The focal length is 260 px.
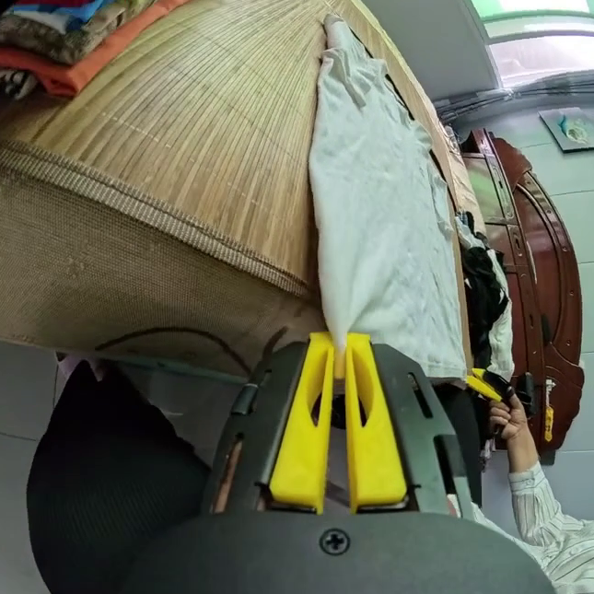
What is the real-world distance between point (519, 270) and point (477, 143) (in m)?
1.69

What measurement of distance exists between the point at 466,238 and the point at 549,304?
3.769ft

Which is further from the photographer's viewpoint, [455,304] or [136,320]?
[455,304]

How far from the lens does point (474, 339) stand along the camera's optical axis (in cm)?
112.0

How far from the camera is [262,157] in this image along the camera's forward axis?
25.0cm

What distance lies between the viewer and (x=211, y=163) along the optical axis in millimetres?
201

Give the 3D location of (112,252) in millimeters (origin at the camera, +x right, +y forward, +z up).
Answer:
(-130, 161, 35)

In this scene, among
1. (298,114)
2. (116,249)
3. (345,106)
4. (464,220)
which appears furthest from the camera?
(464,220)

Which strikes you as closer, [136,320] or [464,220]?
[136,320]

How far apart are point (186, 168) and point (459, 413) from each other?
3.054 ft

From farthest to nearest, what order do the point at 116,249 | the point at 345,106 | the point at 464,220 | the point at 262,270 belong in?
the point at 464,220 → the point at 345,106 → the point at 262,270 → the point at 116,249

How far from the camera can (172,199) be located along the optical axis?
171 millimetres

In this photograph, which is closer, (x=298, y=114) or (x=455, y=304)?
(x=298, y=114)

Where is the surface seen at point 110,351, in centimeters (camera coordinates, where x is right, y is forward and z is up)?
(-21.3, 25.3, -5.2)

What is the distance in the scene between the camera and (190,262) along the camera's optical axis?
0.625ft

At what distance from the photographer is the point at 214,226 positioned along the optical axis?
0.19 m

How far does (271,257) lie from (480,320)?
1275 millimetres

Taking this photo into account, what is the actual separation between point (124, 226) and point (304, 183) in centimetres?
20.4

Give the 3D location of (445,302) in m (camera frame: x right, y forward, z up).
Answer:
(0.453, 0.720, -0.005)

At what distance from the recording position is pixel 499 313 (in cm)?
113.7

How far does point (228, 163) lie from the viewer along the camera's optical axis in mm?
215

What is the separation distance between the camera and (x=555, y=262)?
154.4cm

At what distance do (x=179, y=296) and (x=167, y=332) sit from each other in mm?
58
